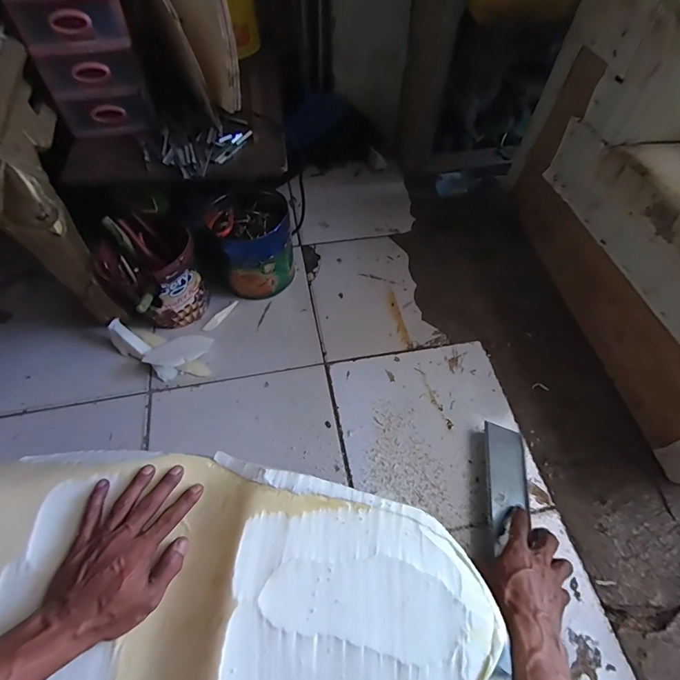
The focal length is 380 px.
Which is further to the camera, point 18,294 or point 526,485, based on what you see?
point 18,294

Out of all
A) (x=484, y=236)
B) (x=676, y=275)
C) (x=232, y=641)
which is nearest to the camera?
(x=232, y=641)

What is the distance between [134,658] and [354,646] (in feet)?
0.72

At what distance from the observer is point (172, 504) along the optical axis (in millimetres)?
450

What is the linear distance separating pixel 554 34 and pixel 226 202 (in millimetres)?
798

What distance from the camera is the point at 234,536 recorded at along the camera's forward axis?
42.1cm

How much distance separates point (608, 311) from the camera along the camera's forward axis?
67.5cm

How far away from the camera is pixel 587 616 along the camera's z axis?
0.50 meters

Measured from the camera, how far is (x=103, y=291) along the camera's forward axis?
0.64 m

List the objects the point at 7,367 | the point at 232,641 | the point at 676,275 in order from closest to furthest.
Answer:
the point at 232,641 → the point at 676,275 → the point at 7,367

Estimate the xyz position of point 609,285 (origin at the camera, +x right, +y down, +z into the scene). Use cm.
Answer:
(46.6, -9.4, 66.6)

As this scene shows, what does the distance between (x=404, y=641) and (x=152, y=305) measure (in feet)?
1.90

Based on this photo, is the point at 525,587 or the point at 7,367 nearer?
the point at 525,587

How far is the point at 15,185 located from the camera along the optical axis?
1.496ft

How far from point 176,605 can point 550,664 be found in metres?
0.37

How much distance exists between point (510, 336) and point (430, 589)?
1.601 feet

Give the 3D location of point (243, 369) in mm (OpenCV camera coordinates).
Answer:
(-169, 52, 678)

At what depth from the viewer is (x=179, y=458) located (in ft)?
1.60

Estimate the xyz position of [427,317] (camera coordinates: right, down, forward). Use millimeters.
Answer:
(170, -44, 749)

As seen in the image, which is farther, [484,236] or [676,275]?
[484,236]

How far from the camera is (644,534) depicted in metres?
0.56

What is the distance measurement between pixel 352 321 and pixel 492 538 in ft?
1.36

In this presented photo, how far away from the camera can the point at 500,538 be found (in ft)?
1.71
